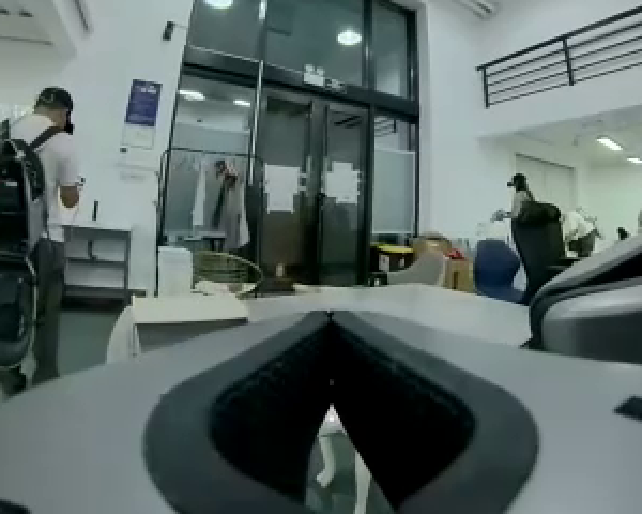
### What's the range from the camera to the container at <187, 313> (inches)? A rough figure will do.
27in

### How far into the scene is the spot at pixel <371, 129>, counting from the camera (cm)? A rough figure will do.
405cm

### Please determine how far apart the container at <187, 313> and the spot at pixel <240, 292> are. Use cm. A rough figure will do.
141cm

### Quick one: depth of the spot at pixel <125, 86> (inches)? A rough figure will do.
97in

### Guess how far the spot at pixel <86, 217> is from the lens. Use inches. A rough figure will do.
100in

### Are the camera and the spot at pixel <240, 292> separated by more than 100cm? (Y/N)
Y

